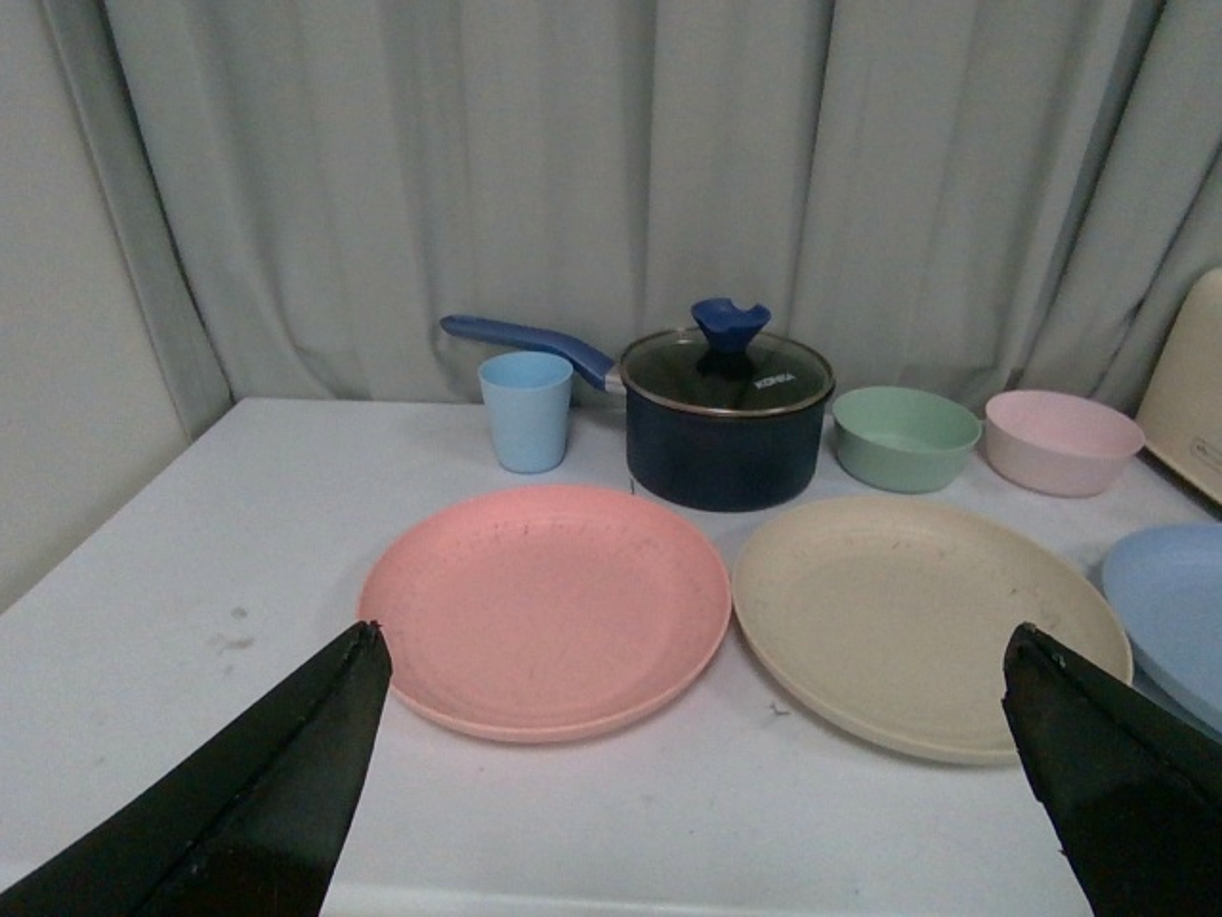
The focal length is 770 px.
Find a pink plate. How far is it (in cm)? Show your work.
Pixel: (548, 604)
Endpoints: (358, 614), (730, 614)
Size in the image = 730 − 358 = 372 px
Real size ≈ 21.9 cm
Distance from the camera = focal length × real size / size in the image = 770 × 21.9 / 372 = 45.3 cm
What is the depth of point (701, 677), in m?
0.441
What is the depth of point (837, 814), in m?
0.365
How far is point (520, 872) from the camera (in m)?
0.341
